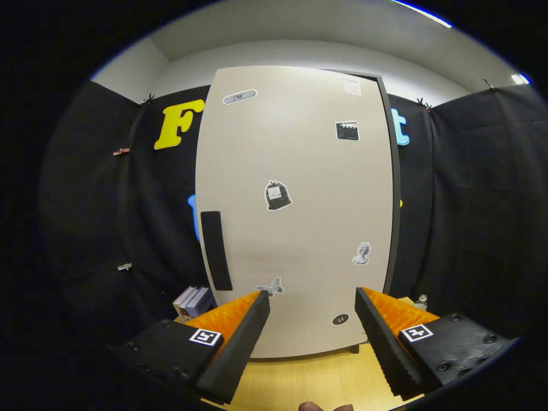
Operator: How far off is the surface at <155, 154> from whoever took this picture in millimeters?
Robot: About 727 millimeters.
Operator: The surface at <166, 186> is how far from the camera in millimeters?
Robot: About 726 millimeters.
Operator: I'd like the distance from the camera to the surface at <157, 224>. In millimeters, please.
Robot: About 694 millimeters.
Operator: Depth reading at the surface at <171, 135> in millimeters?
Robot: About 727 millimeters.
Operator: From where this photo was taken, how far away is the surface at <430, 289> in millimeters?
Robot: About 705 millimeters.
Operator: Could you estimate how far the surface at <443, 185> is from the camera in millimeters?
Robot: About 705 millimeters.
